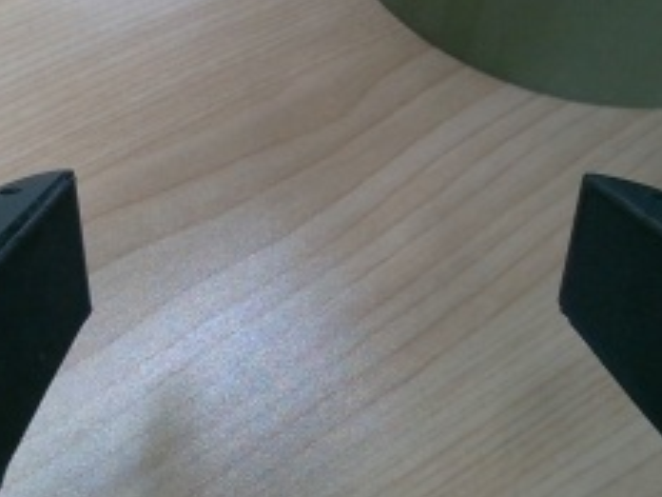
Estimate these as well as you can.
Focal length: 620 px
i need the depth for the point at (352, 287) ~0.148 metres
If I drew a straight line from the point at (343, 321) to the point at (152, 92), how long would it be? ~0.084 metres
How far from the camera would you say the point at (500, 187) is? ~0.163 metres
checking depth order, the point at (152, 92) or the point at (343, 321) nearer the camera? the point at (343, 321)
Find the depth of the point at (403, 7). ~0.181 metres
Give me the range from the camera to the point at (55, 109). ~0.165 metres
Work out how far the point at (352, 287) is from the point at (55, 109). ~0.096 metres
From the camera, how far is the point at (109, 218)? ~0.152 metres
